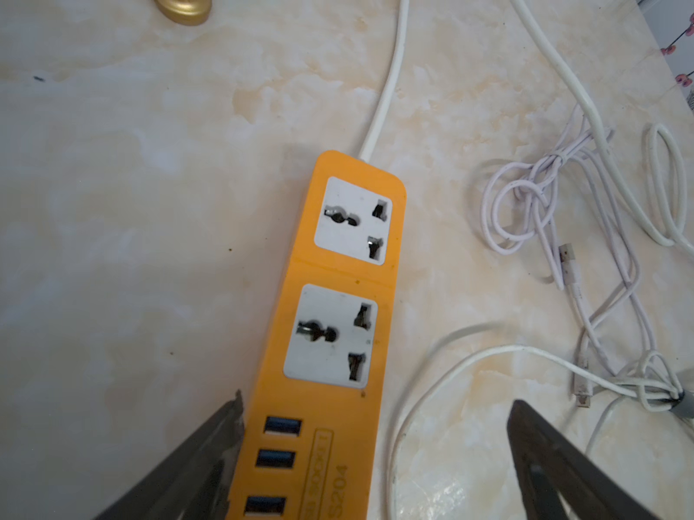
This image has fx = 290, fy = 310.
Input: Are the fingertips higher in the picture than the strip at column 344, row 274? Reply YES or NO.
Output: NO
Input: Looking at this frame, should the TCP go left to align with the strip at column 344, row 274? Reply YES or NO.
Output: YES
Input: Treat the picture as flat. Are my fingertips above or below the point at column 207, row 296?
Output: below
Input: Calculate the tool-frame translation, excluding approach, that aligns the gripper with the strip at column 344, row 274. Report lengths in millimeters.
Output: left 14 mm, up 27 mm
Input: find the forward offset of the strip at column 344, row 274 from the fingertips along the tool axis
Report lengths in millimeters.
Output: 41 mm
